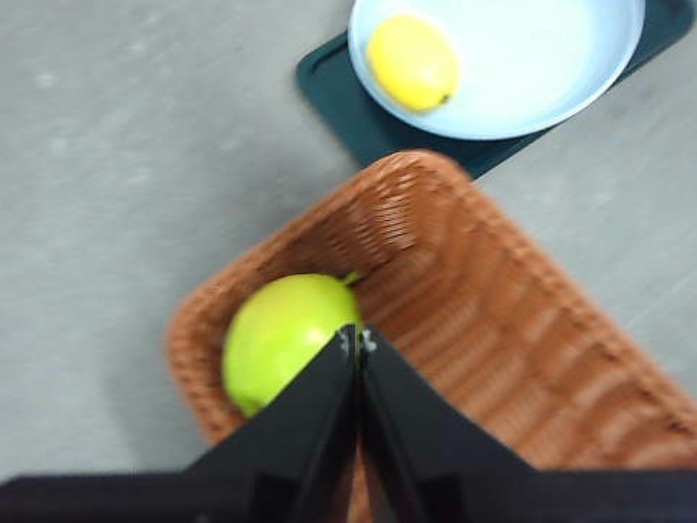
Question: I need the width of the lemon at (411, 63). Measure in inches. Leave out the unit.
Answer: 2.8

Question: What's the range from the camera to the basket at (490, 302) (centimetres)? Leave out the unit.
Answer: 39.5

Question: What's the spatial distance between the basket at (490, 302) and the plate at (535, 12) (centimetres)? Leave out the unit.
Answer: 24.7

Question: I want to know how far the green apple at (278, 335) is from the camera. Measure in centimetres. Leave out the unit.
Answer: 33.3

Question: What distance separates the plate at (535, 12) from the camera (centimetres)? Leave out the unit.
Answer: 50.9

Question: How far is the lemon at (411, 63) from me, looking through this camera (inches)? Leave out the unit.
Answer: 17.4

